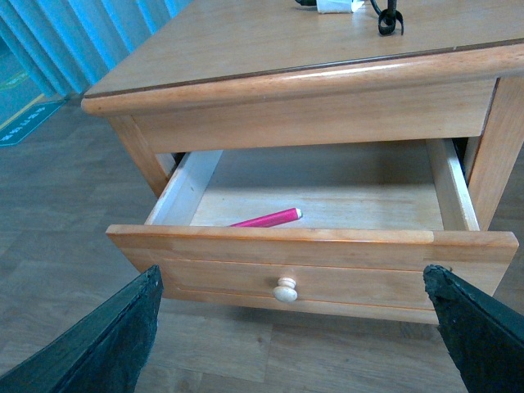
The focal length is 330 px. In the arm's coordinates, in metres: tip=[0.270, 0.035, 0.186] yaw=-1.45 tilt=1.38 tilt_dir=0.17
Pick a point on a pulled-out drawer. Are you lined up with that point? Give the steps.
Pulled-out drawer: at (344, 282)
Where the gripper would land if lowered straight down: below the picture
Error right in the picture ≈ 0.023 m
Error up in the picture ≈ 0.122 m
Picture right, in the arm's axes = (cos(yaw), sin(yaw)) = (cos(-1.45), sin(-1.45)) = (0.121, -0.993)
Picture up, in the arm's axes = (-sin(yaw), cos(yaw)) = (0.993, 0.121)
Move = error right × picture right + error up × picture up = 0.023 × (0.121, -0.993) + 0.122 × (0.993, 0.121) = (0.124, -0.008) m
Target = tip + move = (0.270, 0.035) + (0.124, -0.008) = (0.394, 0.027) m
Length of the move = √(0.124² + (-0.008)²) = 0.124 m
Lined up (within 0.02 m)? 0.124 ≥ 0.02, so no
